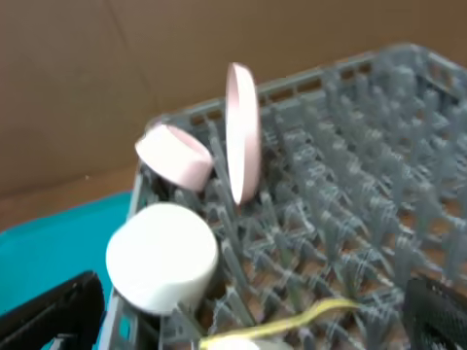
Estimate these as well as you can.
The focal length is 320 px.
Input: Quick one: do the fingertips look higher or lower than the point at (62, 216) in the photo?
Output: lower
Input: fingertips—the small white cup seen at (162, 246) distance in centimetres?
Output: around 24.2 cm
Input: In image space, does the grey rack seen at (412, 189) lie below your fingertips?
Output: no
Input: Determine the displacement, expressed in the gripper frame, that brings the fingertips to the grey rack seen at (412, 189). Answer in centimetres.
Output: right 20.5 cm, down 11.6 cm, forward 29.2 cm
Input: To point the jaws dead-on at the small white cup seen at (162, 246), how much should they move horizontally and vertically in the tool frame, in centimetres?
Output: left 9.1 cm, down 12.7 cm
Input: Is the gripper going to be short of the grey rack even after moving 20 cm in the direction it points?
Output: yes
